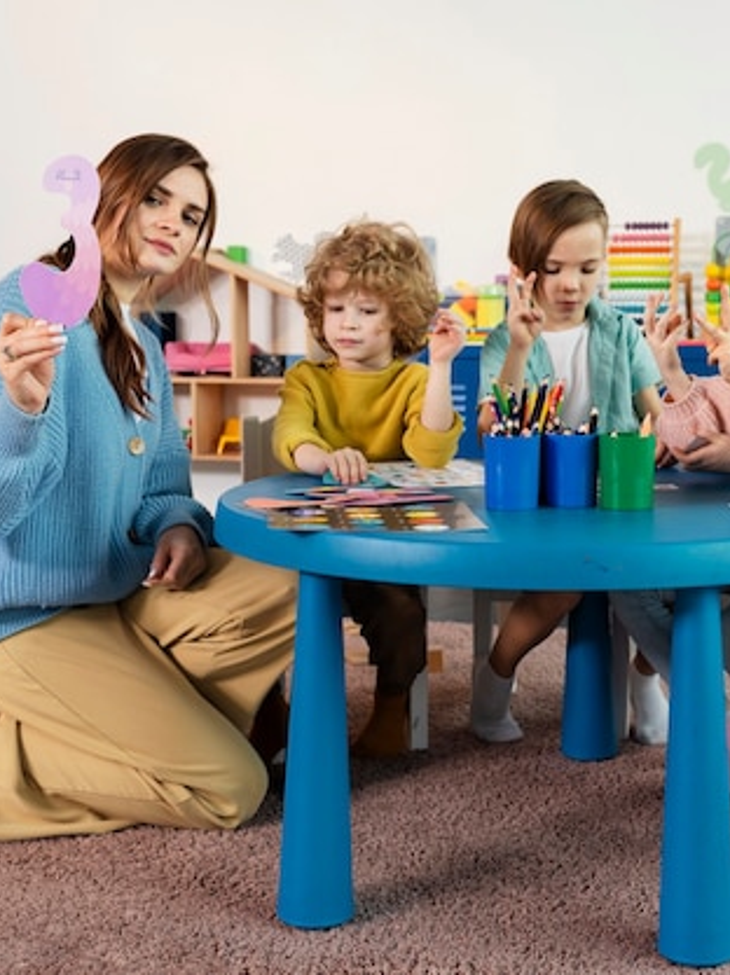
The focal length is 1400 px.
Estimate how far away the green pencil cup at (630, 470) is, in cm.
176.9
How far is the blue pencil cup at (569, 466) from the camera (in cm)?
179.0
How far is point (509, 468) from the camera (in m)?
1.773
